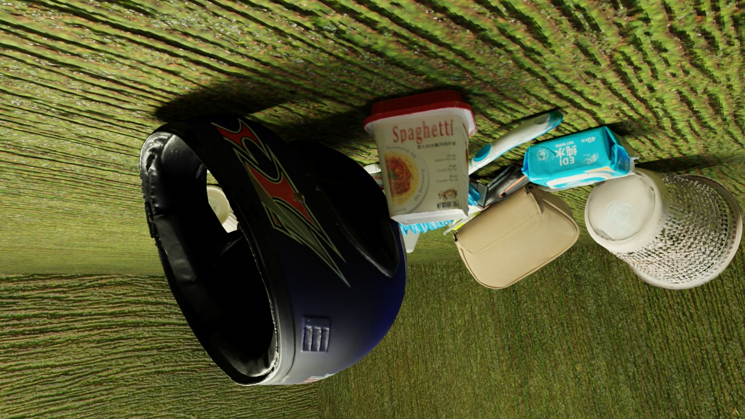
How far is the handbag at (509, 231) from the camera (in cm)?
94.8
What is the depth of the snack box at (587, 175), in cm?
92.7
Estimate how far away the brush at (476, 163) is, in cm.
73.2
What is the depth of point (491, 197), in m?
0.895
